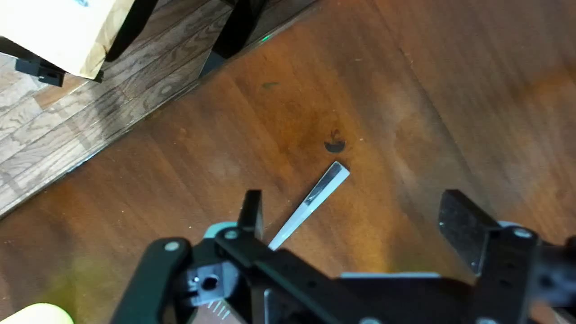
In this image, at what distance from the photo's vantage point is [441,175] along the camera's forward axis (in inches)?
12.64

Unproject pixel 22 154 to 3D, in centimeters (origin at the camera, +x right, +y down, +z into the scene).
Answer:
(-88.3, -3.2, 109.0)

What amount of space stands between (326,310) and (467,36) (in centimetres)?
31.5

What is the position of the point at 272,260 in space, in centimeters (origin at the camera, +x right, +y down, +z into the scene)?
(-0.5, 2.7, 9.3)

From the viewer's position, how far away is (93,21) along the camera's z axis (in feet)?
0.925

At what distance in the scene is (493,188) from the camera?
325 mm

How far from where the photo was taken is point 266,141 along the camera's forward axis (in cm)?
30.9

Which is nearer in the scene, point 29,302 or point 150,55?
point 29,302

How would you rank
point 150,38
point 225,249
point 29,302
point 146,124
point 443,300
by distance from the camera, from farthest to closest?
point 150,38, point 29,302, point 146,124, point 225,249, point 443,300

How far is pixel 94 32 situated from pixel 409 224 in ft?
1.103

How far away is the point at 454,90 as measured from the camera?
1.016 feet

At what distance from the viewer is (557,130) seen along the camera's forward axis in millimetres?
320

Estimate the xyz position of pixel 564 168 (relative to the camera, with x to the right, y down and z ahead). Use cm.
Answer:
(26.9, 0.4, 32.5)

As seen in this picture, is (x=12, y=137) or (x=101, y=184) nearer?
(x=101, y=184)

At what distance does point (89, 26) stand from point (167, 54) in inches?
33.01

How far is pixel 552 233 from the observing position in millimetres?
335

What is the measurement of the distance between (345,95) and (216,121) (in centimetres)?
12.1

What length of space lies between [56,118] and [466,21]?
3.926ft

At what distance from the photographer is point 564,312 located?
0.112m

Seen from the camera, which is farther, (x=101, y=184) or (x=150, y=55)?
(x=150, y=55)

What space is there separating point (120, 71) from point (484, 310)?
1.182 meters

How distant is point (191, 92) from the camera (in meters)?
0.299

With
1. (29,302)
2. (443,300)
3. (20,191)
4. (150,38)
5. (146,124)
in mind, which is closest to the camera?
(443,300)
